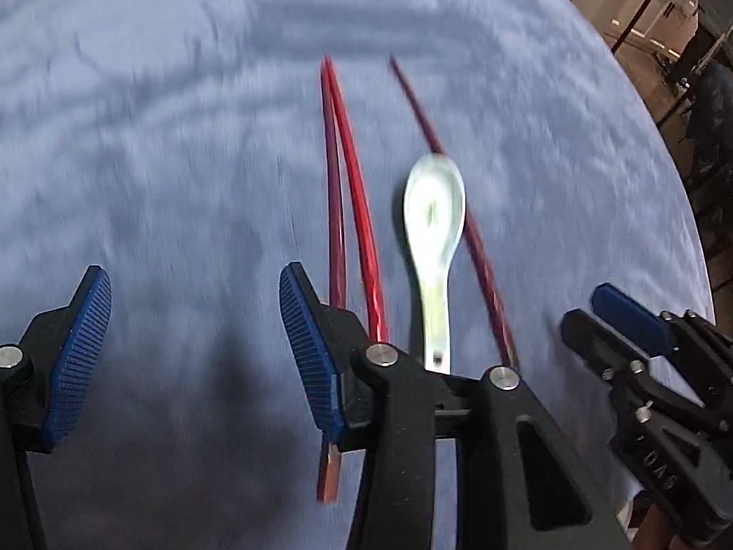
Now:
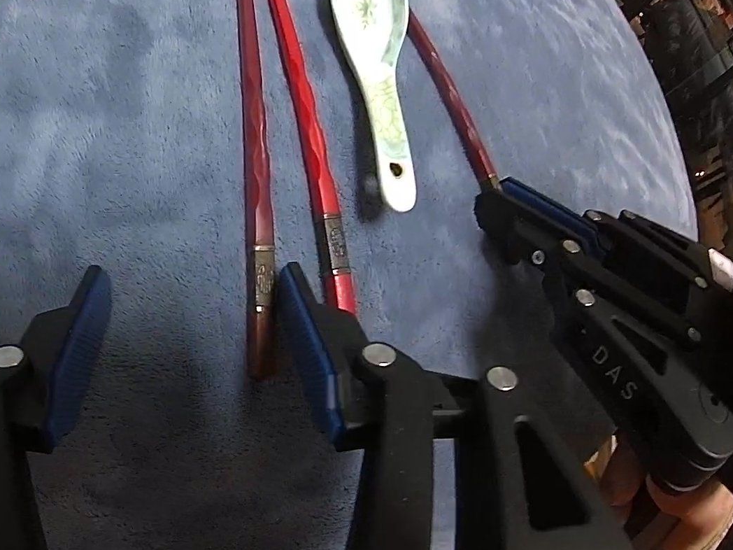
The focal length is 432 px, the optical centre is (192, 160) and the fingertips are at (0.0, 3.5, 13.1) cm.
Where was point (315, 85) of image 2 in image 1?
[385, 288]
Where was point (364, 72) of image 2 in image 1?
[424, 275]
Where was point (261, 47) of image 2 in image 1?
[347, 255]
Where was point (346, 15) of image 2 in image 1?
[415, 222]
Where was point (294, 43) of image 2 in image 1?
[372, 251]
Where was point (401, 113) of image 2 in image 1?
[447, 311]
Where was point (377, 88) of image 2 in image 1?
[432, 288]
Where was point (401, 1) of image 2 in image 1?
[460, 204]
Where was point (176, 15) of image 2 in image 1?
[281, 225]
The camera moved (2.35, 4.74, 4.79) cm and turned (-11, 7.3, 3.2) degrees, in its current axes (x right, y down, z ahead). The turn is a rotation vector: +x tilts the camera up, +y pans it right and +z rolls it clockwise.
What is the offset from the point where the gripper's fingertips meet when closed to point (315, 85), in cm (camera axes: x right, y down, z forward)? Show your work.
In image 1: (385, 288)
Lens distortion: too large to triangulate
Estimated depth ~ 15.8 cm
Right of the camera ~ 4.7 cm
Down from the camera ~ -2.8 cm
Offset = (right, down, depth) - fingertips = (4.7, -2.8, 15.8) - (0.0, 3.5, 13.1) = (4.7, -6.3, 2.7) cm
Between the fingers? no
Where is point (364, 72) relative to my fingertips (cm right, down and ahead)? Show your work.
In image 1: (424, 275)
Lens distortion: too large to triangulate
Estimated depth ~ 15.4 cm
Right of the camera ~ 6.6 cm
Down from the camera ~ -3.4 cm
Offset = (right, down, depth) - fingertips = (6.6, -3.4, 15.4) - (0.0, 3.5, 13.1) = (6.6, -6.9, 2.3) cm
Between the fingers? no
